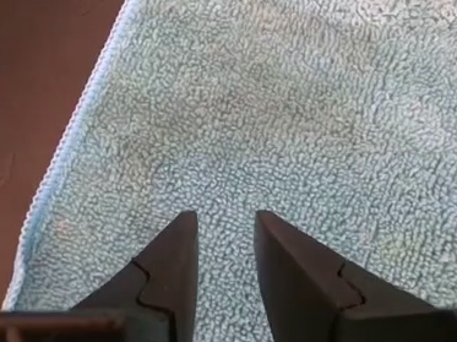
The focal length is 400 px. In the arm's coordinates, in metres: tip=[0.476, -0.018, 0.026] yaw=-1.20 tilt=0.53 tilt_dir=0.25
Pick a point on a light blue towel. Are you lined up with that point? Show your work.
Light blue towel: at (328, 82)
Going straight down, the gripper lands at: (218, 230)
Offset right in the picture ≈ 0.040 m
Offset up in the picture ≈ 0.051 m
Picture right, in the arm's axes = (cos(yaw), sin(yaw)) = (cos(-1.20), sin(-1.20)) = (0.362, -0.932)
Picture up, in the arm's axes = (-sin(yaw), cos(yaw)) = (0.932, 0.362)
Move = offset right × picture right + offset up × picture up = 0.040 × (0.362, -0.932) + 0.051 × (0.932, 0.362) = (0.062, -0.019) m
New position = tip + move = (0.476, -0.018) + (0.062, -0.019) = (0.538, -0.037) m
Distance to move = √(0.062² + (-0.019)²) = 0.065 m
Lined up (within 0.02 m)? 0.065 ≥ 0.02, so no
